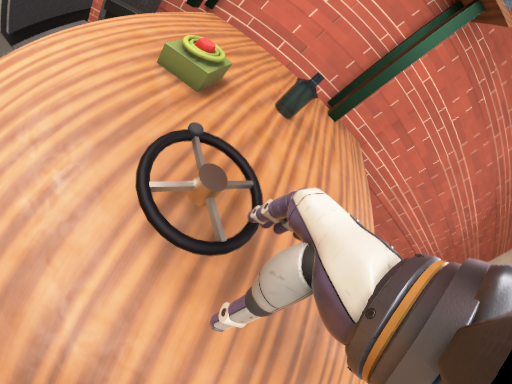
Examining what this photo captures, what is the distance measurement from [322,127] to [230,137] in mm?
552

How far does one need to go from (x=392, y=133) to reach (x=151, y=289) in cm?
147.7

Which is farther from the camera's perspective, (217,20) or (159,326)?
(217,20)

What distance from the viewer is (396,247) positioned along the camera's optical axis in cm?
185.4

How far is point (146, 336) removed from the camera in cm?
17.7

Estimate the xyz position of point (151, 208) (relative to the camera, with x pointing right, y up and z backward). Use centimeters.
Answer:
(-9.8, -1.6, -17.6)

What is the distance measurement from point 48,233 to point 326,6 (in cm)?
136.0

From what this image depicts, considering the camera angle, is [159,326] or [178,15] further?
[178,15]

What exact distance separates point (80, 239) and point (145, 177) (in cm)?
12.4

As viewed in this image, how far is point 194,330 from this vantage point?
0.216 metres

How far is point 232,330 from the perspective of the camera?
0.803ft

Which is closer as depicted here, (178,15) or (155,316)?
(155,316)

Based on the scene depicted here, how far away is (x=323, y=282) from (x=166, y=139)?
0.721 ft

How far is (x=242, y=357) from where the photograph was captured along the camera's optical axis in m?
0.229

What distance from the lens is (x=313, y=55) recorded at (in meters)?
0.974

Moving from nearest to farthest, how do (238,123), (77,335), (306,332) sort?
(77,335)
(306,332)
(238,123)

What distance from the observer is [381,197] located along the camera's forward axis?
150.1 centimetres

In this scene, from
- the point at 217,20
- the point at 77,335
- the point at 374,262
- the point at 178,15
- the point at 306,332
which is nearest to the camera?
the point at 374,262

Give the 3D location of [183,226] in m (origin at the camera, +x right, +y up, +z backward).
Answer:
(-0.104, -0.049, -0.278)

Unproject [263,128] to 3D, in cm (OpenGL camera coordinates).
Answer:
(2.0, 16.7, -52.4)

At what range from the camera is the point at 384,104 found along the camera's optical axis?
1023 millimetres

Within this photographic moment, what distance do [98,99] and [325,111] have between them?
101.6 cm

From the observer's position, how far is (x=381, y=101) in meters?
1.018
